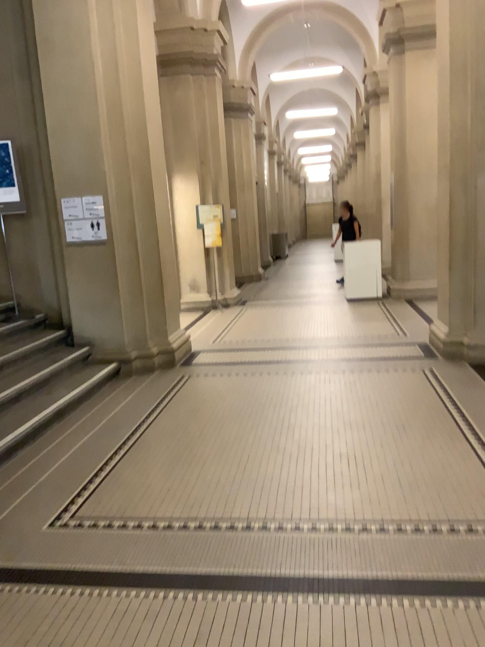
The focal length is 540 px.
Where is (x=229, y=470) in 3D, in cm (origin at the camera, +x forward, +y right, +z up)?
(328, -8, -90)

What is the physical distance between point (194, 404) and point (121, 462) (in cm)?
109

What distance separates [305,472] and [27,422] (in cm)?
211

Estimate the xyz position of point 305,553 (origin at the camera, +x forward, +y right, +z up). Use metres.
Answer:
(2.41, 0.28, -1.03)

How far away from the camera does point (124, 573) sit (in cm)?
234

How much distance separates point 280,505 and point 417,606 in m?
0.92

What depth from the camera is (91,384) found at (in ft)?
16.0

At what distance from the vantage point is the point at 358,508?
2754 millimetres

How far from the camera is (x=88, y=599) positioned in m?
2.20

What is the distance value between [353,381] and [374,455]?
1522mm

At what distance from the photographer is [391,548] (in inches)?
94.5

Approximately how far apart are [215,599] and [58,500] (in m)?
1.27

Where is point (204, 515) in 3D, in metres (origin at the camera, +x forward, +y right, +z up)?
(2.79, -0.20, -1.00)

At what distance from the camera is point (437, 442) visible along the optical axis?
11.3 feet

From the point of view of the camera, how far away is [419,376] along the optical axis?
4832 millimetres

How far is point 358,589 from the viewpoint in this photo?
2.17m

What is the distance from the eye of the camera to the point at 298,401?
14.4ft
